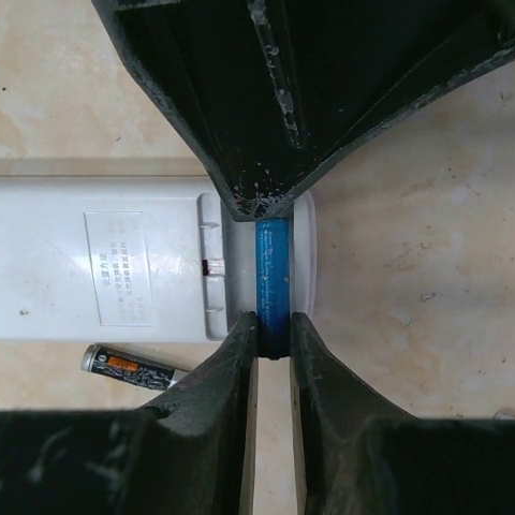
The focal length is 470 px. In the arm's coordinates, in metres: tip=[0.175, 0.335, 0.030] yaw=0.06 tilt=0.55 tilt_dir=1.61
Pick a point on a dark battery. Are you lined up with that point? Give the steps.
Dark battery: pixel (129, 365)
Where the gripper would land: (276, 303)
Offset right in the picture ≈ -0.053 m
Offset up in the picture ≈ -0.022 m
Picture right, in the arm's axes = (cos(yaw), sin(yaw)) = (cos(0.06), sin(0.06)) = (0.998, 0.060)
Picture up, in the arm's axes = (-sin(yaw), cos(yaw)) = (-0.060, 0.998)
Move = offset right · picture right + offset up · picture up = -0.053 · (0.998, 0.060) + (-0.022) · (-0.060, 0.998) = (-0.052, -0.025) m
Goal = tip + move = (0.175, 0.335) + (-0.052, -0.025) = (0.123, 0.310) m
Length of the move = √((-0.052)² + (-0.025)²) = 0.058 m
Lined up (within 0.02 m)? 0.058 ≥ 0.02, so no
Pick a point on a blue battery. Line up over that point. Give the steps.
Blue battery: pixel (273, 281)
Where the gripper would land: (276, 303)
Offset right in the picture ≈ -0.001 m
Offset up in the picture ≈ 0.017 m
Picture right, in the arm's axes = (cos(yaw), sin(yaw)) = (cos(0.06), sin(0.06)) = (0.998, 0.060)
Picture up, in the arm's axes = (-sin(yaw), cos(yaw)) = (-0.060, 0.998)
Move = offset right · picture right + offset up · picture up = -0.001 · (0.998, 0.060) + 0.017 · (-0.060, 0.998) = (-0.002, 0.017) m
Goal = tip + move = (0.175, 0.335) + (-0.002, 0.017) = (0.173, 0.352) m
Length of the move = √((-0.002)² + 0.017²) = 0.017 m
Already lined up (within 0.02 m)? 0.017 < 0.02, so yes
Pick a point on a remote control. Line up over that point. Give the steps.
Remote control: pixel (48, 258)
Where the gripper would land: (276, 303)
Offset right in the picture ≈ -0.071 m
Offset up in the picture ≈ 0.022 m
Picture right, in the arm's axes = (cos(yaw), sin(yaw)) = (cos(0.06), sin(0.06)) = (0.998, 0.060)
Picture up, in the arm's axes = (-sin(yaw), cos(yaw)) = (-0.060, 0.998)
Move = offset right · picture right + offset up · picture up = -0.071 · (0.998, 0.060) + 0.022 · (-0.060, 0.998) = (-0.072, 0.018) m
Goal = tip + move = (0.175, 0.335) + (-0.072, 0.018) = (0.103, 0.353) m
Length of the move = √((-0.072)² + 0.018²) = 0.074 m
Already lined up (within 0.02 m)? 0.074 ≥ 0.02, so no
